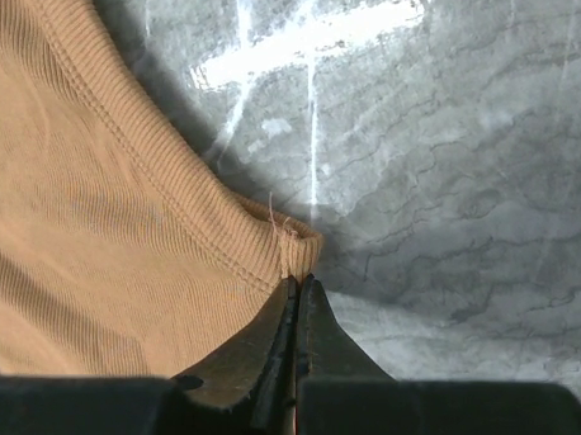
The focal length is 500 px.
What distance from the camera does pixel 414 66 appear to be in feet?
0.386

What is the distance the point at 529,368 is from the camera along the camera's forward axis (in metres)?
0.133

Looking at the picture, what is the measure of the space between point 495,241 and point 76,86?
13.3cm

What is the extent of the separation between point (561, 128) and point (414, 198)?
1.52 inches

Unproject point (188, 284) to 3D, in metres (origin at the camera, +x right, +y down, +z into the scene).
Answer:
(-0.036, 0.024, 0.177)

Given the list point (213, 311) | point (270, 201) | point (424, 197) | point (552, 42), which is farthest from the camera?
point (213, 311)

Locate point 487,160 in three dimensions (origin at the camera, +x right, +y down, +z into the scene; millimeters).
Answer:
(48, -14, 118)

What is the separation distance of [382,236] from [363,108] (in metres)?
0.036

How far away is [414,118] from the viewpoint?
0.401 feet

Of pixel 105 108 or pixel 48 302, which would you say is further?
pixel 48 302

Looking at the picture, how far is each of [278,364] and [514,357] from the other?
0.270 ft

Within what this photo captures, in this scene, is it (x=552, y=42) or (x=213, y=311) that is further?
(x=213, y=311)

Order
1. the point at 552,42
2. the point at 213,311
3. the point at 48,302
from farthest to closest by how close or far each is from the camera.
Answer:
the point at 48,302
the point at 213,311
the point at 552,42

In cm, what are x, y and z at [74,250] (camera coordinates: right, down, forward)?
(-8.2, 1.3, 19.3)

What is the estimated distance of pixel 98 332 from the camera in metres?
0.210

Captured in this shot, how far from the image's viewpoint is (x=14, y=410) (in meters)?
0.033

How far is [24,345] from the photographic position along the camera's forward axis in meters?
0.234

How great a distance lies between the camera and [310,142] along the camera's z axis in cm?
13.8

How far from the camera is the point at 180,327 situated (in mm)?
189

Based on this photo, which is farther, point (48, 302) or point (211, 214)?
point (48, 302)

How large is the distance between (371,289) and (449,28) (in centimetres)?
7.5

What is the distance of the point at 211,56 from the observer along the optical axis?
14.2cm
